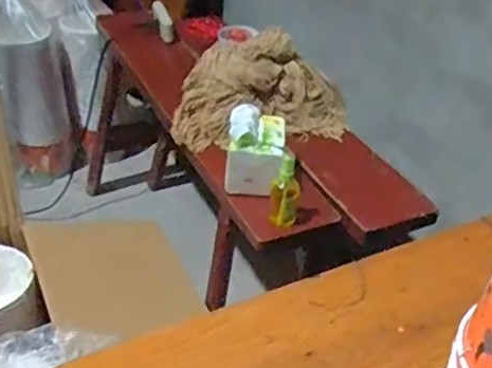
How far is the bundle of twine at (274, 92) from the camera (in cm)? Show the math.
Edges: (171, 127), (347, 127)
Physical span: about 35.2 cm
Apparent span = 347 - 171 = 176 px
Focal length: about 600 px
Depth = focal length * physical span / apparent span = 600 * 35.2 / 176 = 120.0 cm
